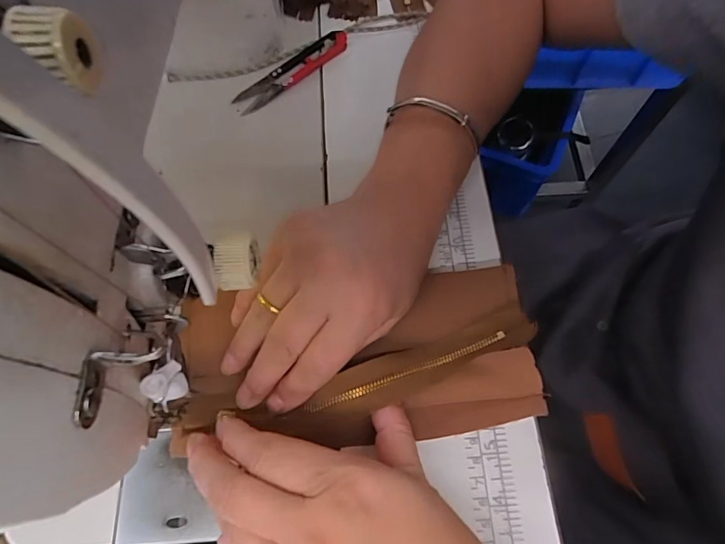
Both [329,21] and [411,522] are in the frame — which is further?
[329,21]

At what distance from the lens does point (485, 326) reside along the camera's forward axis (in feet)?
0.89

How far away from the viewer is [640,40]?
0.27 metres

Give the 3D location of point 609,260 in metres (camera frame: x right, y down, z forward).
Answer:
(0.238, -0.011, 0.428)

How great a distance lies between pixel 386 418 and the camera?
23.7cm

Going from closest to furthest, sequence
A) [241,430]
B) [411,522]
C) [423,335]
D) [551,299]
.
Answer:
[411,522]
[241,430]
[423,335]
[551,299]

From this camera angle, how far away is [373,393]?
9.62 inches

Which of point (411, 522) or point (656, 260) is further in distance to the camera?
point (656, 260)

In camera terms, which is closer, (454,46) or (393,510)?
(393,510)

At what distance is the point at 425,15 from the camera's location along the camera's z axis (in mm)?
369

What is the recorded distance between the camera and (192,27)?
31.8 centimetres

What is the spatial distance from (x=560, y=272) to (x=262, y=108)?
0.33 meters

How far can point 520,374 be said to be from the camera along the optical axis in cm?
24.6

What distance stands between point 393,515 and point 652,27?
298 millimetres

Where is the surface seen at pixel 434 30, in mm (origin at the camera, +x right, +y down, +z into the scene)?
(52, -173, 318)

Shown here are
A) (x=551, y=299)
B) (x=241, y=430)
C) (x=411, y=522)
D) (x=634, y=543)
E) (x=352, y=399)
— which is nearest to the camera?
(x=411, y=522)

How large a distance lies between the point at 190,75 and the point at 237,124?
0.06 metres

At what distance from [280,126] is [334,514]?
0.26 metres

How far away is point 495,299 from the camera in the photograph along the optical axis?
27.5cm

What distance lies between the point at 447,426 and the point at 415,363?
0.126 ft

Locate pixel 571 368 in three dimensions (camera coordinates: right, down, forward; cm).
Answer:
(18.4, 8.5, 39.1)

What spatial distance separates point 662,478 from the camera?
0.33m

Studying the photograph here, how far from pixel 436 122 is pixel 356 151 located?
0.276 feet
